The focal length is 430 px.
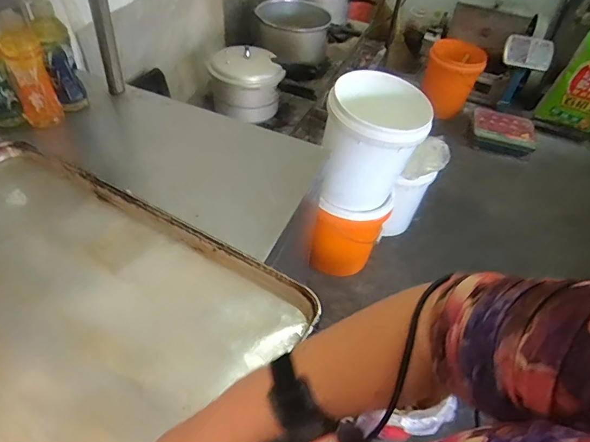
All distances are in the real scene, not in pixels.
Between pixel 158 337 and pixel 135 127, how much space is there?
0.616 meters

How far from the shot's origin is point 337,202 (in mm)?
1477

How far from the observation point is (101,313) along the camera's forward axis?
1.786ft

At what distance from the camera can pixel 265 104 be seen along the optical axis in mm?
1656

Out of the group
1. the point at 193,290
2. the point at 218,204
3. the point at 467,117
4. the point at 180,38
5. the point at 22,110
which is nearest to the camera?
the point at 193,290

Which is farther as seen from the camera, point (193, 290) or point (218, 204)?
point (218, 204)

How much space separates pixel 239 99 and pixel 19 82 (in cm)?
86.2

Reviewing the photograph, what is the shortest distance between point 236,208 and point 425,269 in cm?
141.5

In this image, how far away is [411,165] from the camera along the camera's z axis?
1712mm

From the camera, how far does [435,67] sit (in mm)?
2666

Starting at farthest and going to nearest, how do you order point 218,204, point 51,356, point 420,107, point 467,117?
point 467,117
point 420,107
point 218,204
point 51,356

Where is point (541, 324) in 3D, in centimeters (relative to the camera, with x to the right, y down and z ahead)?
(14.7, 6.2, 25.7)

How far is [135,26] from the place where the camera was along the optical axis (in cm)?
145.7

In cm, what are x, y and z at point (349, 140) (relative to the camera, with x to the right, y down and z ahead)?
(15.8, -23.5, 126.1)

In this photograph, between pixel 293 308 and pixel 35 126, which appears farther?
pixel 35 126

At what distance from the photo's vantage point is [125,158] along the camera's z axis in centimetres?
95.5

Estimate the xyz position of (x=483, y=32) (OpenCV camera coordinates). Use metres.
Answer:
(1.099, -1.097, 2.531)

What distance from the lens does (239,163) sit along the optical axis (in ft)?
2.784

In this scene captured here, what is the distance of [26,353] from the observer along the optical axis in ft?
1.608

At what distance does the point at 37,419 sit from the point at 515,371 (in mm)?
458

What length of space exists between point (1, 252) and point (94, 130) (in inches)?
20.02

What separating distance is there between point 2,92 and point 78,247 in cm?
49.2
